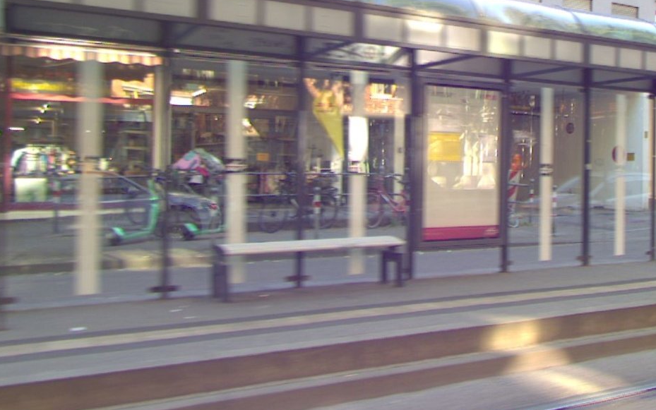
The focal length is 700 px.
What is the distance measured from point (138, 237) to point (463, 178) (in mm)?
6285

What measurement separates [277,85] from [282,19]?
15.2m

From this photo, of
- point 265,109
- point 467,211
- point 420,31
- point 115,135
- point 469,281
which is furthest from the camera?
point 265,109

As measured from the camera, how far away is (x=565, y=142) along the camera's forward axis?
24452 mm

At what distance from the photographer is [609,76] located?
26.6 ft

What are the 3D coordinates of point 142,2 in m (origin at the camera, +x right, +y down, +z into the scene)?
(-1.32, -1.40, 5.13)

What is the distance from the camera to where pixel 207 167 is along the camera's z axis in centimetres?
1534

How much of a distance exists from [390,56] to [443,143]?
3.64 feet

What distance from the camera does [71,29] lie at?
622 centimetres

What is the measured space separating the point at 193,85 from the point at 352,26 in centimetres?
1383

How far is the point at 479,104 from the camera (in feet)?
26.4

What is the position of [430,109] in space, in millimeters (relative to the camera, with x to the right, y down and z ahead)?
(1151, -1031, 7642)

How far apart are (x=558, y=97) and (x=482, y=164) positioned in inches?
723

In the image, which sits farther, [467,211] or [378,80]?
[378,80]

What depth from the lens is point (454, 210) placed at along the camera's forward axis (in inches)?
317

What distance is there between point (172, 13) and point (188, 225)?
750 cm

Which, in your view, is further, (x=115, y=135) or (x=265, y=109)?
(x=265, y=109)

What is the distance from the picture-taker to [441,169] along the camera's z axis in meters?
7.96

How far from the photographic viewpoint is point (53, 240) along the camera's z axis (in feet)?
38.1

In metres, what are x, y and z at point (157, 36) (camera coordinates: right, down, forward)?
(-1.53, -1.48, 6.48)

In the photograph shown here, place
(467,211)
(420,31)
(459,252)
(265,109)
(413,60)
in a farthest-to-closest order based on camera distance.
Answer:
(265,109) → (459,252) → (467,211) → (413,60) → (420,31)

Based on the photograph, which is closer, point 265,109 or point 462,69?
point 462,69

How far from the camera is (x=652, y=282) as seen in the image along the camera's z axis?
660 centimetres
